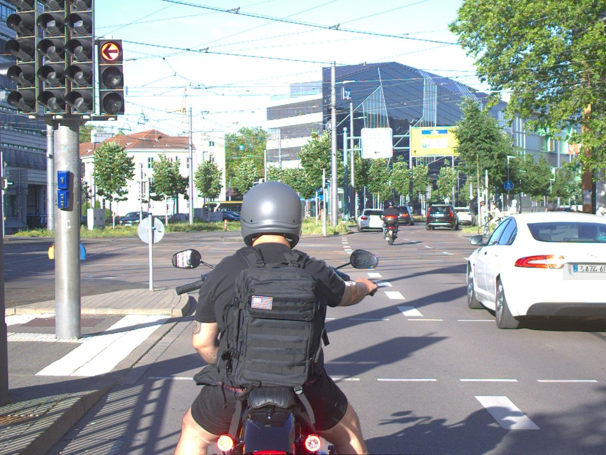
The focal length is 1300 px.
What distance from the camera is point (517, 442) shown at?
842 cm

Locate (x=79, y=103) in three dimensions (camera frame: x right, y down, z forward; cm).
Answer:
(-236, -130, 1373)

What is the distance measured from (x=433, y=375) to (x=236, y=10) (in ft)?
68.7

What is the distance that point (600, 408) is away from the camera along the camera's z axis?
9.79 metres

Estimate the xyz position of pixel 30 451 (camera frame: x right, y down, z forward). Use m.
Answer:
(-1.56, 1.27, 7.43)

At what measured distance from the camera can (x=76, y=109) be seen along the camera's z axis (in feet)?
45.0

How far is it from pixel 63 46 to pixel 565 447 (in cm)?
769

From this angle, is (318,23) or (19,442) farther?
(318,23)

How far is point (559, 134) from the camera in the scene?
70478mm

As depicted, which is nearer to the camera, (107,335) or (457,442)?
(457,442)

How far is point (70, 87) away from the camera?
543 inches

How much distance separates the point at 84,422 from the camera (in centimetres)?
893

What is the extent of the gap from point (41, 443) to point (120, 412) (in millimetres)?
1874

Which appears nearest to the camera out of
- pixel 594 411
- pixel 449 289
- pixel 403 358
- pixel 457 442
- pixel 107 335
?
pixel 457 442

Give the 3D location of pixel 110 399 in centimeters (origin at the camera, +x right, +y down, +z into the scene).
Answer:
(-148, 131, 1001)

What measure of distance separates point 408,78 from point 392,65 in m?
6.56

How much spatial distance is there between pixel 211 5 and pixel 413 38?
4.90 m

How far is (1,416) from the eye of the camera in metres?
8.64

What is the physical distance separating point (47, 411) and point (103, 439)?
22.8 inches

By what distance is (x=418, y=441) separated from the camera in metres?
8.53

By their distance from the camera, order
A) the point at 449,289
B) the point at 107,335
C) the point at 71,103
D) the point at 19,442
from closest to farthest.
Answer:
the point at 19,442
the point at 71,103
the point at 107,335
the point at 449,289

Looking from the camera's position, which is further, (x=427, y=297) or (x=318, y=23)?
(x=318, y=23)

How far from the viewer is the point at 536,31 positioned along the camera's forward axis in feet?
204
